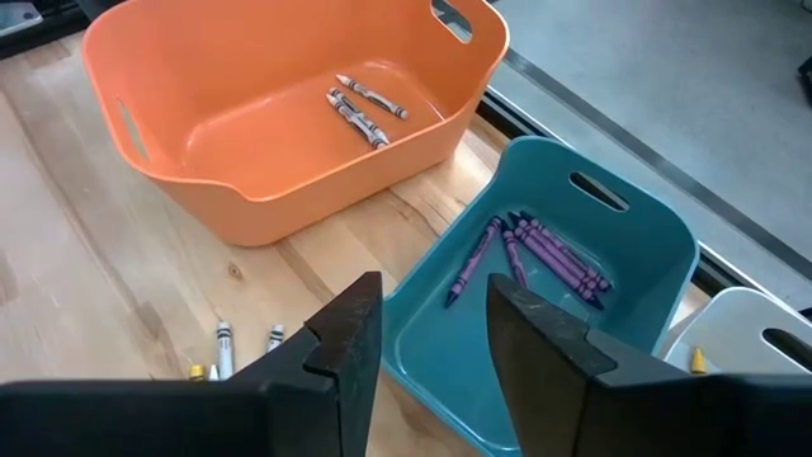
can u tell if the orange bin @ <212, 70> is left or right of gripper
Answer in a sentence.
Measured against the claw, the orange bin @ <212, 70> lies left.

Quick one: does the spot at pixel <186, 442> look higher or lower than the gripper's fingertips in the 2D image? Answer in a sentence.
The spot at pixel <186, 442> is lower in the 2D image.

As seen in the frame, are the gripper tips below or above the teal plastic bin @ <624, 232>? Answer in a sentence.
In the frame, the gripper tips are below the teal plastic bin @ <624, 232>.

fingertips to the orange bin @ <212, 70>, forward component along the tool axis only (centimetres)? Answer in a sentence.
Along where the gripper points, the separation between its tips and the orange bin @ <212, 70> is 29.5cm.

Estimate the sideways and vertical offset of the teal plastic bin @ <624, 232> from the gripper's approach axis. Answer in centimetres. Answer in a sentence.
To center the teal plastic bin @ <624, 232> on the tool axis, the gripper moves 15.4cm to the right and 5.6cm down.

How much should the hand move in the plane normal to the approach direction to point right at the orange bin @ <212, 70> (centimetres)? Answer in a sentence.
To line the gripper up with the orange bin @ <212, 70> in its own frame, it should move 18.2cm to the left and 5.8cm up.

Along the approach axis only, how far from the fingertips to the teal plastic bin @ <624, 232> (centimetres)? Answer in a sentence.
The remaining forward travel before the fingers are even with the teal plastic bin @ <624, 232> is 19.0cm.

